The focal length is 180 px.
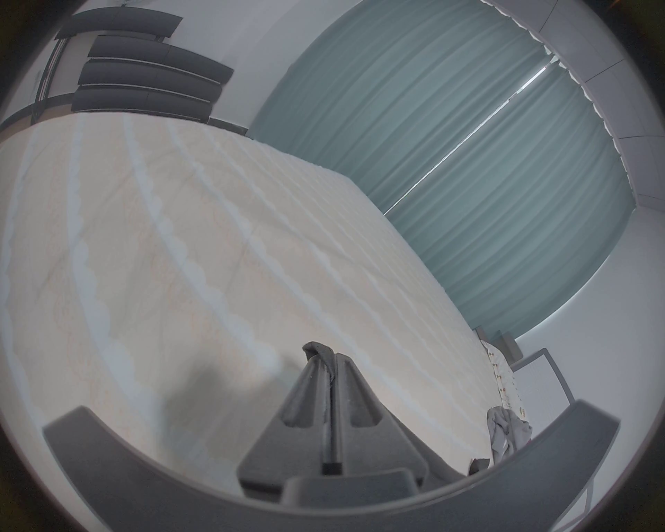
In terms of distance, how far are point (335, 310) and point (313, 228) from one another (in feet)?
0.500

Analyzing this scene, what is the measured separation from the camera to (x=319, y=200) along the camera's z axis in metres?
0.421

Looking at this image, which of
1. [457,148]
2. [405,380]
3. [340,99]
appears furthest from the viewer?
[340,99]

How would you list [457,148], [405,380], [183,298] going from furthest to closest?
[457,148] > [405,380] > [183,298]

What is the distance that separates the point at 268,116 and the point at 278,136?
0.299 metres

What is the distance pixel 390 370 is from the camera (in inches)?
8.18

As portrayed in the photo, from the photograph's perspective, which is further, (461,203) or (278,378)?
(461,203)

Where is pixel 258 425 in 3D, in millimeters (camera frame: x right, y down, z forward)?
(-46, 101, 87)

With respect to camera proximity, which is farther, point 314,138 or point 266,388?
point 314,138

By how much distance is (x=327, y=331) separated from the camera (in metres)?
0.181

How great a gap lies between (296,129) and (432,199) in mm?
1314

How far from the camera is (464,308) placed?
1.301m

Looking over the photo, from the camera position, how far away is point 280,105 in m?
1.371

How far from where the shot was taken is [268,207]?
0.249m

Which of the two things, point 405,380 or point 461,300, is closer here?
point 405,380

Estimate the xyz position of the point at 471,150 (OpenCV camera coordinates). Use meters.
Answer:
(0.984, -0.814, 0.932)

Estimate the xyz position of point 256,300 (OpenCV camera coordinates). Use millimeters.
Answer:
(-65, 30, 147)

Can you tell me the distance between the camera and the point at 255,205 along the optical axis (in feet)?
0.750

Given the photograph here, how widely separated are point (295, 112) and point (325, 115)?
1.070ft

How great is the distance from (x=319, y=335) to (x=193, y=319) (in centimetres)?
11.2

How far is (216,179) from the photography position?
0.666 ft

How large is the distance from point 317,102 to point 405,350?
1852 millimetres

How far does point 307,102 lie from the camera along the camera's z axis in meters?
1.263
